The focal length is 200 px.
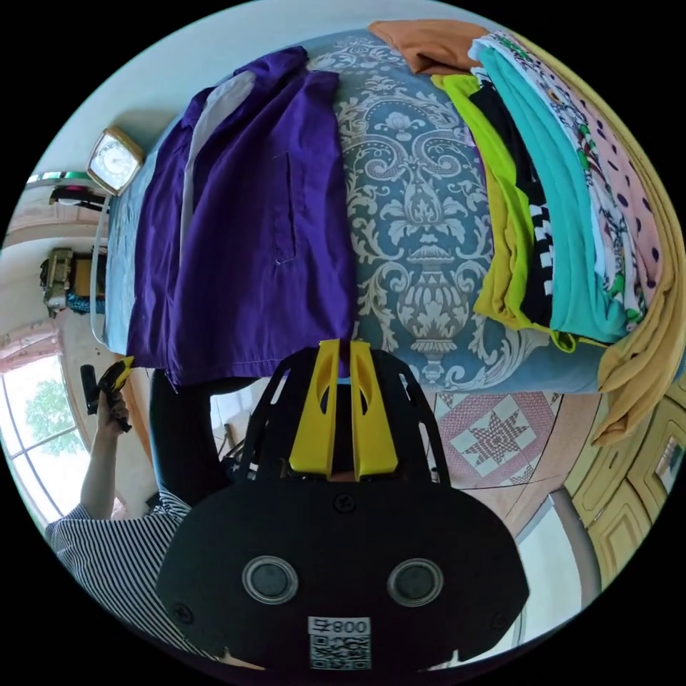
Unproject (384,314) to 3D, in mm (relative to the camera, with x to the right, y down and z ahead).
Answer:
(42, -36, 213)

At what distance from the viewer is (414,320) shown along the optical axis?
0.674ft

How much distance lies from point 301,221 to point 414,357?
0.690 ft

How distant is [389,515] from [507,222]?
23.6cm

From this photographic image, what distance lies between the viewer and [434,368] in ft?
0.680

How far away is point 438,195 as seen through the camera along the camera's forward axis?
0.176m

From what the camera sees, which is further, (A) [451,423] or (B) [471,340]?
(A) [451,423]

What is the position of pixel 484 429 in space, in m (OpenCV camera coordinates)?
(0.662, 0.394, 0.781)

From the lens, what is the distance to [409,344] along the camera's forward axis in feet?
0.689

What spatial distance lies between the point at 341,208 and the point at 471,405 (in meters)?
0.919

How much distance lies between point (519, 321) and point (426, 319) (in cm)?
9.6

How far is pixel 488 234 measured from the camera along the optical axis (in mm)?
168

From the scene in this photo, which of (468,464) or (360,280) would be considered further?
(468,464)

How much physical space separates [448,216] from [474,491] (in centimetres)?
137.4

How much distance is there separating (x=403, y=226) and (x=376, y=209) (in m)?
0.039

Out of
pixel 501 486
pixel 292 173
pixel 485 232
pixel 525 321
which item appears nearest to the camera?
pixel 525 321

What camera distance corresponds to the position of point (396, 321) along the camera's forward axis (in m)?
0.211

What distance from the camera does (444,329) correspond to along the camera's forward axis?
0.198 metres

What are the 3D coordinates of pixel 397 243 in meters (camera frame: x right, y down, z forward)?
(0.056, -0.114, 0.199)

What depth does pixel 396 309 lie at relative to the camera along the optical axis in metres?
0.209

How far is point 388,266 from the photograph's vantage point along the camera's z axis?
20.5cm

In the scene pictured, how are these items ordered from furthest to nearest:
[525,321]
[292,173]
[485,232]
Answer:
[292,173]
[485,232]
[525,321]
